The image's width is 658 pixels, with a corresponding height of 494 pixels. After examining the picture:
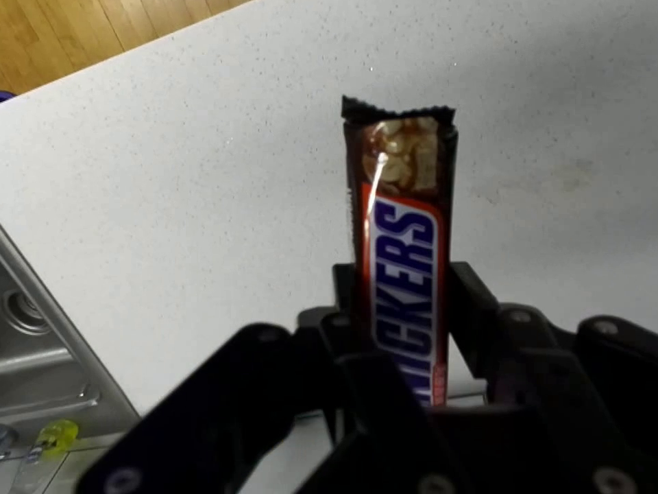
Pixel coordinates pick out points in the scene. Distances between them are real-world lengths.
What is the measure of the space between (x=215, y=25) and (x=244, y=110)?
97 millimetres

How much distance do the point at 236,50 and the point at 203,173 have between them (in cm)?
16.3

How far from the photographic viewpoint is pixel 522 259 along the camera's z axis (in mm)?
656

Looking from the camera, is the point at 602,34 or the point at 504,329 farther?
the point at 602,34

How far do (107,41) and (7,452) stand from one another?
3.583 ft

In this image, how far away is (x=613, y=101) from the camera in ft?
1.786

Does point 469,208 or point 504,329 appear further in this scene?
point 469,208

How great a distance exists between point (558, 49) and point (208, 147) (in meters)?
0.406

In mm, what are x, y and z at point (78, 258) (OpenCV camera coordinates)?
(-374, 17, 733)

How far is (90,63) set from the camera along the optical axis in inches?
57.17

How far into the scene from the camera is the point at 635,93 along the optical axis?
0.538 meters

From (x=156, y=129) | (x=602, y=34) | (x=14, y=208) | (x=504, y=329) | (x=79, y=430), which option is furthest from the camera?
(x=79, y=430)

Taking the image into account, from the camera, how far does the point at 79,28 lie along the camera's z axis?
1.404 m

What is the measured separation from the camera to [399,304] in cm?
15.2

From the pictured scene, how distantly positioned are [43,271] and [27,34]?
1.040 m

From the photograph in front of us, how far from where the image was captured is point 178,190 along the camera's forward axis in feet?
2.148

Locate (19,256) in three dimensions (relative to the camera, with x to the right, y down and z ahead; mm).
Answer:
(-470, 15, 743)

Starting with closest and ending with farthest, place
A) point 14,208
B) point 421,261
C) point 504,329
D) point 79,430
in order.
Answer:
point 504,329
point 421,261
point 14,208
point 79,430

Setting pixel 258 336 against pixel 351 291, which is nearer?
pixel 258 336

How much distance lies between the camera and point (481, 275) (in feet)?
2.206

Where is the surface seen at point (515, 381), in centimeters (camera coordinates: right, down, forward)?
(3.9, 2.8, 10.6)

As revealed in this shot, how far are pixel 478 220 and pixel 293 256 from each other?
24.6 centimetres

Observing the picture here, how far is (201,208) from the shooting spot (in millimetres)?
667
